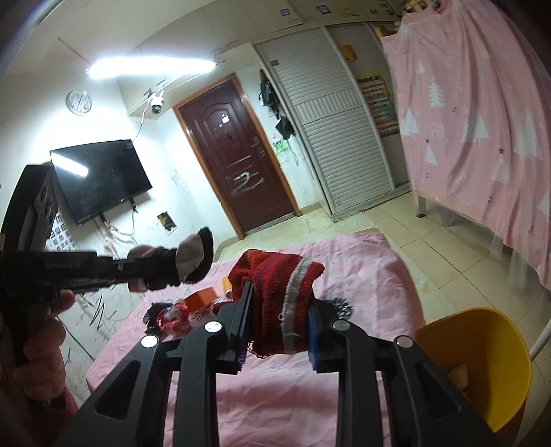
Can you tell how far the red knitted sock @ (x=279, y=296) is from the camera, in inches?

3.9 inches.

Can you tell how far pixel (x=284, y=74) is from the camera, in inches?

60.5 inches.

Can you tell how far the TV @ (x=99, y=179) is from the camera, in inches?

41.5 inches.

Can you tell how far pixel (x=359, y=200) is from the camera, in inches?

80.6 inches.

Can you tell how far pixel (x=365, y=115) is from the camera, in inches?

66.3 inches.

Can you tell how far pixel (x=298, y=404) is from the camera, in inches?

5.3 inches.

